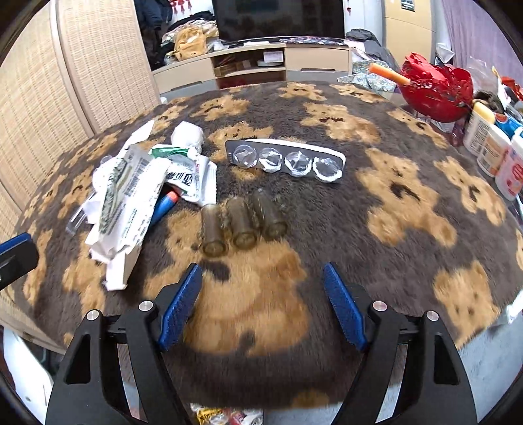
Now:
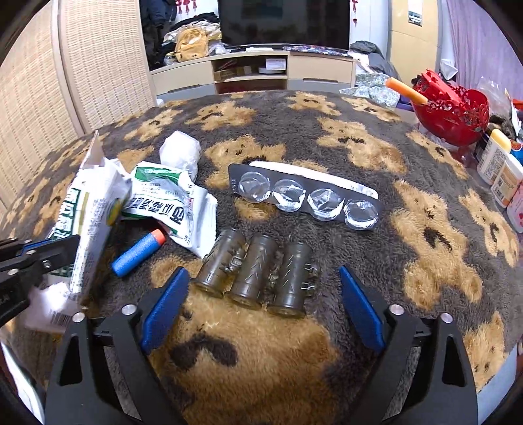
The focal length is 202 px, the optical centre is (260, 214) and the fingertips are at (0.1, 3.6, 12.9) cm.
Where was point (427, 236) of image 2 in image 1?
[393, 189]
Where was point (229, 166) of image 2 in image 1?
[225, 143]
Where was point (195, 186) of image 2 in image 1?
[200, 155]
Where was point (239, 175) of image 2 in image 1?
[233, 148]
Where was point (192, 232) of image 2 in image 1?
[198, 189]
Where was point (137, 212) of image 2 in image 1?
[156, 180]
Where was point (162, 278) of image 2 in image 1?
[176, 225]
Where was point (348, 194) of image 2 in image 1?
[314, 154]
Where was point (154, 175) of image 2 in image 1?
[168, 152]
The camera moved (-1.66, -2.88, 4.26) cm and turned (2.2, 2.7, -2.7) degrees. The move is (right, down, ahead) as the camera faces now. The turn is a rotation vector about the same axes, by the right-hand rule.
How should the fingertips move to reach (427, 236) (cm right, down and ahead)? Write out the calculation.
In image 1: (393, 189)
Lens distortion: too large to triangulate
Depth by eye ~ 11.8 cm
Right of the camera ~ 13.1 cm
Down from the camera ~ 1.7 cm
From the fingertips = (right, down, depth) - fingertips = (13.1, 1.7, 11.8) - (0.1, 3.6, 12.9) = (13.0, -1.9, -1.1) cm
If I closed now, would that point be between the fingertips? no
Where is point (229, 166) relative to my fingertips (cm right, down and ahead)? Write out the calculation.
In image 1: (225, 143)
Lens distortion: too large to triangulate
Depth by eye ~ 14.1 cm
Right of the camera = (x - centre x) * depth / focal length = (229 - 260) * 14.1 / 202 = -2.2 cm
Down from the camera = (y - centre y) * depth / focal length = (166 - 214) * 14.1 / 202 = -3.4 cm
From the fingertips = (right, down, depth) - fingertips = (-2.2, -3.4, 14.1) - (0.1, 3.6, 12.9) = (-2.3, -7.0, 1.2) cm
If I closed now, would that point be between the fingertips? no
